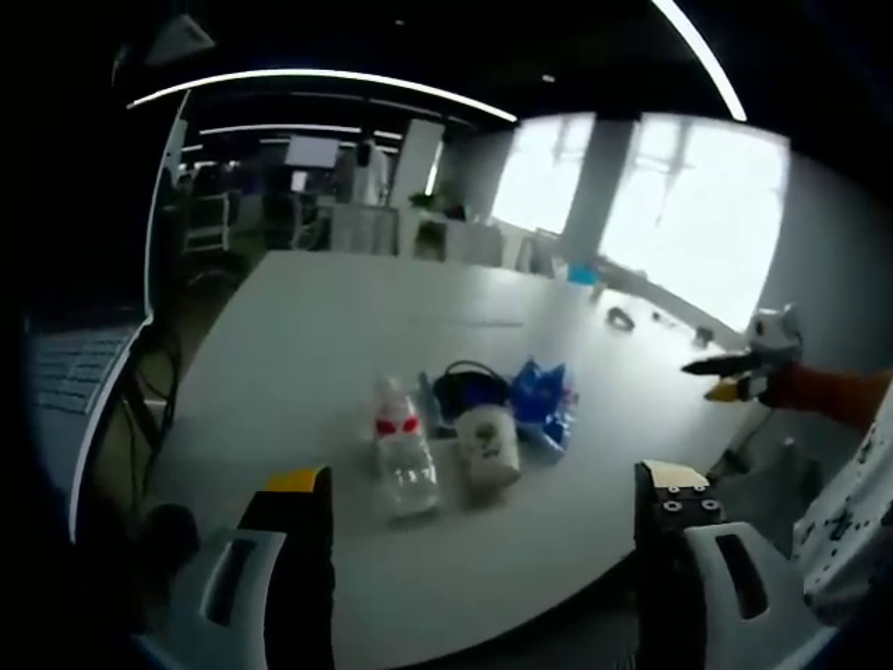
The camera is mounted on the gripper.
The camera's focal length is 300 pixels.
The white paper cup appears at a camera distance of twelve inches.
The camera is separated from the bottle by eleven inches.
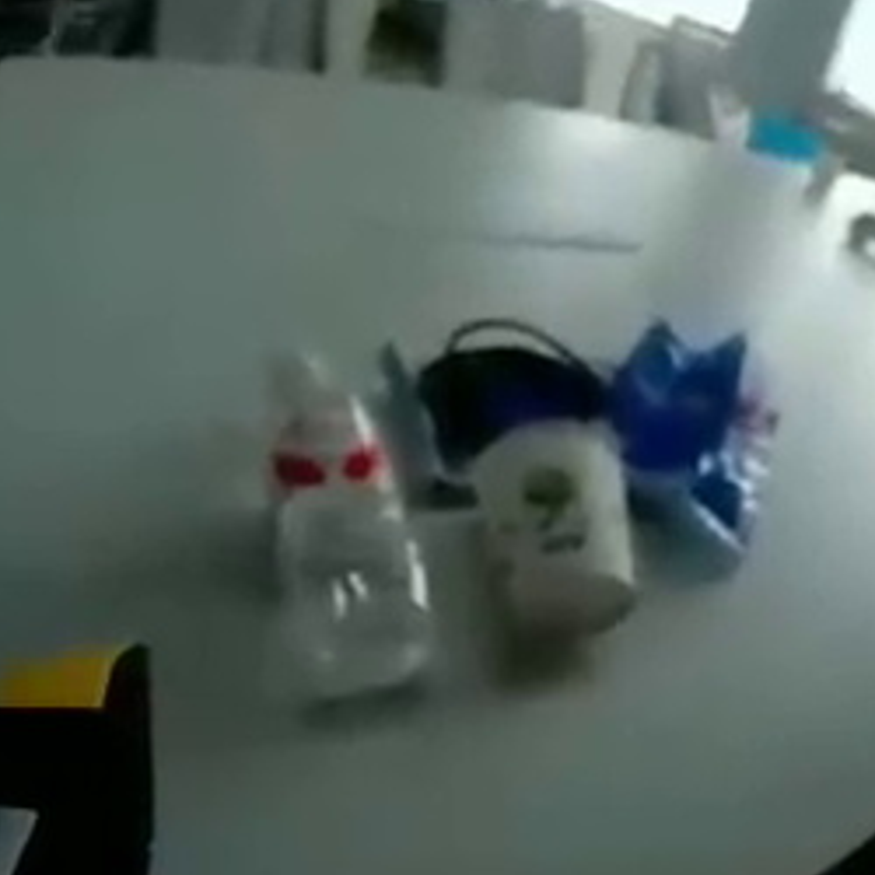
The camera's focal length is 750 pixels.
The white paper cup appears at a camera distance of twelve inches.
